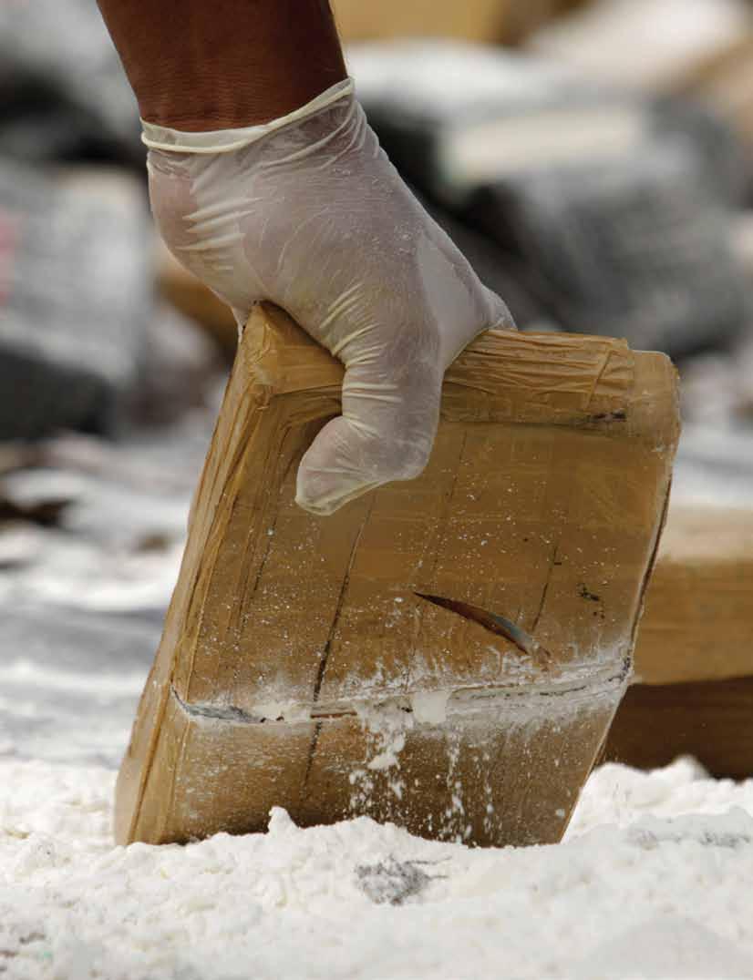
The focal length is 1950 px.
The z-distance from the camera to the white latex glove at x=329, y=274 is 63.0 centimeters.
The vector from the brown tape wrapping at x=355, y=627 to the white latex glove at x=329, y=274 has a length of 13.0 centimeters.
Along the camera's viewing axis, the brown tape wrapping at x=355, y=627 is 68.3 centimeters out.
The estimated distance from the spot at x=472, y=714 to the glove cuff at x=235, y=134 is 22.3 centimeters.
